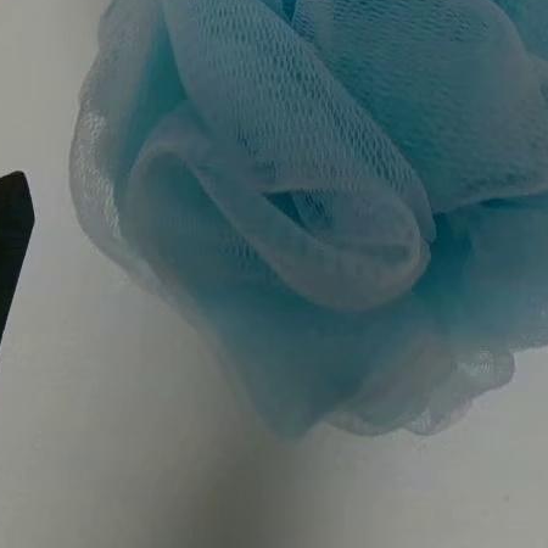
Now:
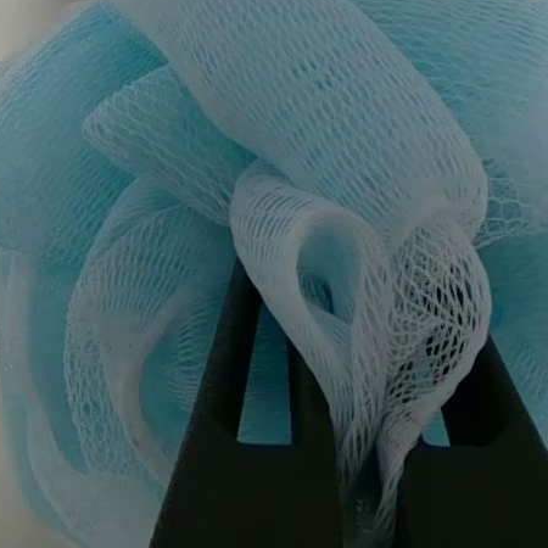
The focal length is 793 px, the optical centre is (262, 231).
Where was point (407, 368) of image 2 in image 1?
moved
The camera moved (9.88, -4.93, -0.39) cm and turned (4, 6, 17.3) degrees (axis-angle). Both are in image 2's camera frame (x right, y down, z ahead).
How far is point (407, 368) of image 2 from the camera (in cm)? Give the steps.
In image 1: it moved, so can't triangulate
Depth by eye ≈ 9.0 cm
